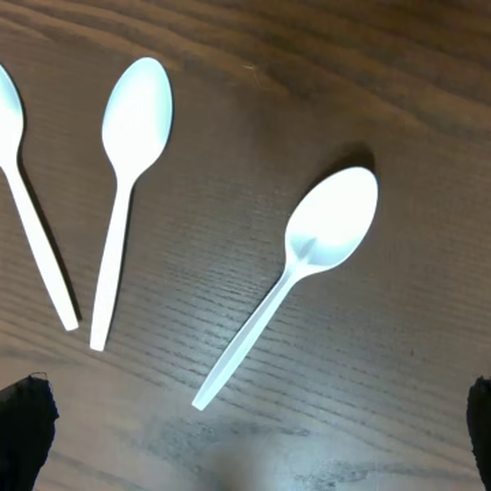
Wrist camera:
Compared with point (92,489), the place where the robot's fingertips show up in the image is higher.
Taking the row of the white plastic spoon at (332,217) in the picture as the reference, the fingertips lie below it.
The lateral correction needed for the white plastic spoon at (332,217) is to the right.
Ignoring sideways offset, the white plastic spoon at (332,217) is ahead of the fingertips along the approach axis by 141mm.
